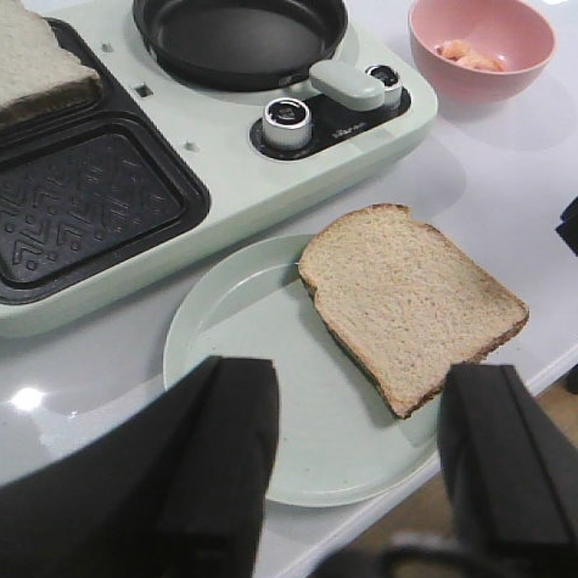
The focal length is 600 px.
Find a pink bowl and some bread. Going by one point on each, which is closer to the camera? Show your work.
Pink bowl: at (506, 31), depth ≈ 58.1 cm
Bread: at (407, 303), depth ≈ 38.5 cm
Depths: 38.5 < 58.1
Closer: bread
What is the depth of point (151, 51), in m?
0.451
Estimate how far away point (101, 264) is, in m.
0.342
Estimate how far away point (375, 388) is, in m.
0.378
